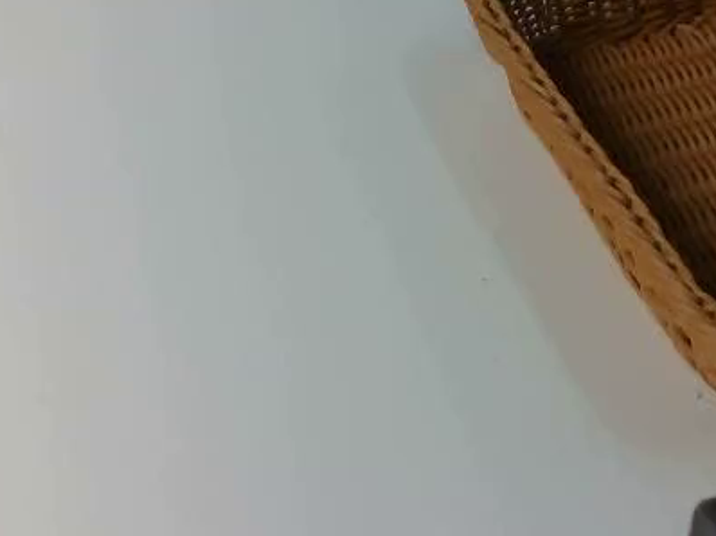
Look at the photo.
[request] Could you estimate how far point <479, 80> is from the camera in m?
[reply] 0.621 m, roughly.
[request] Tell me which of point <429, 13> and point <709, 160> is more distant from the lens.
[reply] Point <429, 13> is the farther one.
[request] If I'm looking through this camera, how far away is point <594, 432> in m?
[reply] 0.463 m or so.
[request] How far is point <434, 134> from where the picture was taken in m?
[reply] Somewhere near 0.593 m.
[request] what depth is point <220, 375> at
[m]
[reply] It's 0.490 m away.
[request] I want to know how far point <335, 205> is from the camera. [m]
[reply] 0.560 m, roughly.
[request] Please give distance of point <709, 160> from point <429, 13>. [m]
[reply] ~0.196 m
